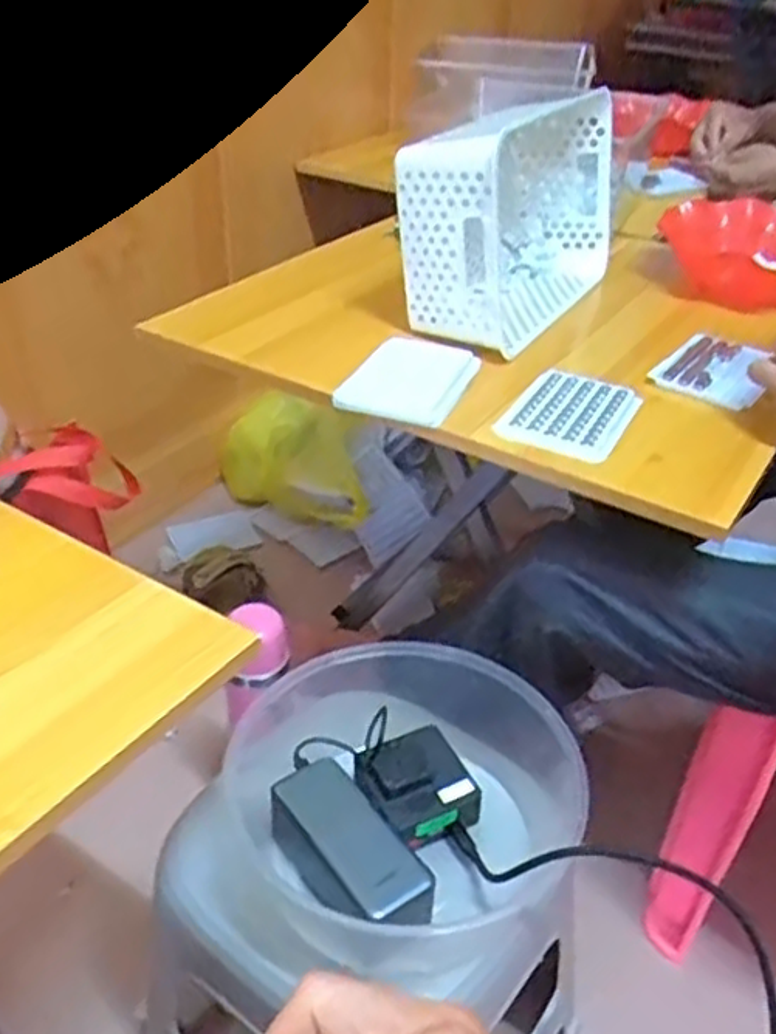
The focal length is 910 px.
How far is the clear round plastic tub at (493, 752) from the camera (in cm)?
65.3
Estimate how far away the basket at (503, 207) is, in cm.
93.5
